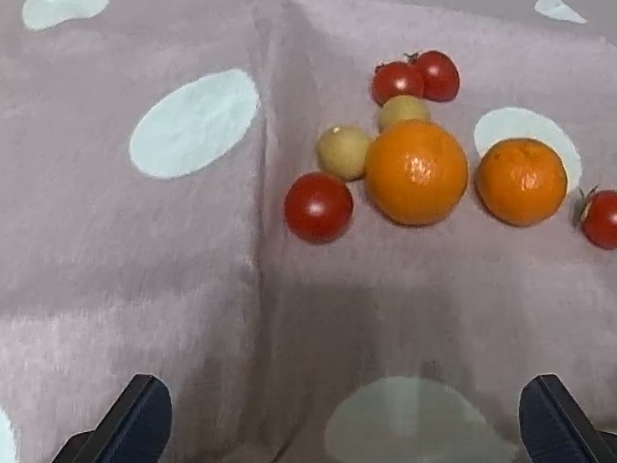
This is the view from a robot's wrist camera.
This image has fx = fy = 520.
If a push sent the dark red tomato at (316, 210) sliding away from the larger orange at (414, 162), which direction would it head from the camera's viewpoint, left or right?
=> Left
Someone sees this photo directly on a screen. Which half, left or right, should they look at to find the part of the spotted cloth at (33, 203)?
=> Left
